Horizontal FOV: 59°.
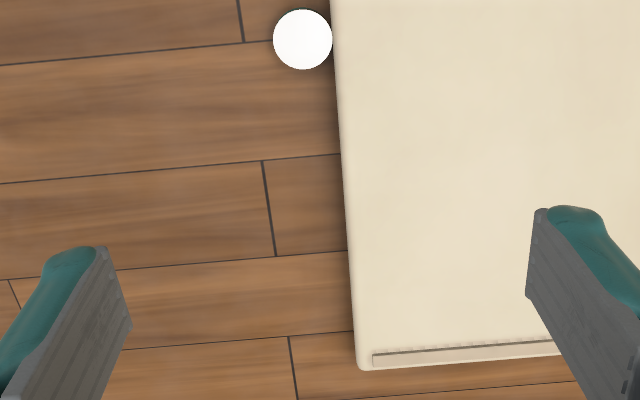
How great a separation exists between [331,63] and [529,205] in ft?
0.603

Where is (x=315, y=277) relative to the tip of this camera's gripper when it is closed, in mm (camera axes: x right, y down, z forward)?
(-5, 51, 357)

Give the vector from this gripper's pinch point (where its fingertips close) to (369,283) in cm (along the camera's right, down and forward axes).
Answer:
(4.0, 5.2, 32.9)

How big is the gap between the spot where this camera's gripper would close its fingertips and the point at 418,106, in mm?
275

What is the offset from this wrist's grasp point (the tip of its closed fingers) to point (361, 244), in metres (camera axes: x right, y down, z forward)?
(0.032, 0.019, 0.310)

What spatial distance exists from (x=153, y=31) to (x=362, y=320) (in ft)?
0.920

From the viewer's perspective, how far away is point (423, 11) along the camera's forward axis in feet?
1.178

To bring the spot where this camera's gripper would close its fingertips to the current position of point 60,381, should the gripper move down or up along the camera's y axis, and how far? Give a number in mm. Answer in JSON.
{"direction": "down", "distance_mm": 17}

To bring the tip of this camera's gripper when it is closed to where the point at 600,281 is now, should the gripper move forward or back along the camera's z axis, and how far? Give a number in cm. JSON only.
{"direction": "back", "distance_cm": 3.1}

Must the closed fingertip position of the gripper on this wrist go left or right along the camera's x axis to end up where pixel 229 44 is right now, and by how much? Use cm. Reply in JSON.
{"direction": "left", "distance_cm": 6.3}

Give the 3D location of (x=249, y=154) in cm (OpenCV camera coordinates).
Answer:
(-5.4, -3.5, 43.3)

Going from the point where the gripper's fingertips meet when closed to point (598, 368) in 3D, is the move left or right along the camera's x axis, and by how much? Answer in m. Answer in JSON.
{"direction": "right", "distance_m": 0.050}

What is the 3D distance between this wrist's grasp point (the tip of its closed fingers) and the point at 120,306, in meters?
0.048

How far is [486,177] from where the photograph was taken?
419mm

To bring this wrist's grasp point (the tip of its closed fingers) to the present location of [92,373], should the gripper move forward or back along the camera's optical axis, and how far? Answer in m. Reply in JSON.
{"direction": "back", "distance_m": 0.019}

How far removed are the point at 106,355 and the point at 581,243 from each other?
0.103m

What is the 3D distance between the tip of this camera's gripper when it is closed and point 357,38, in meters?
0.261

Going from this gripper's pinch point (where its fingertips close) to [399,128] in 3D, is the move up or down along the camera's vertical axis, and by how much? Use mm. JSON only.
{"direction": "up", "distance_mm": 66}

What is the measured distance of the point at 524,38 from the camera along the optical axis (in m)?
0.369

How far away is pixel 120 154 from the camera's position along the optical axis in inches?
16.94
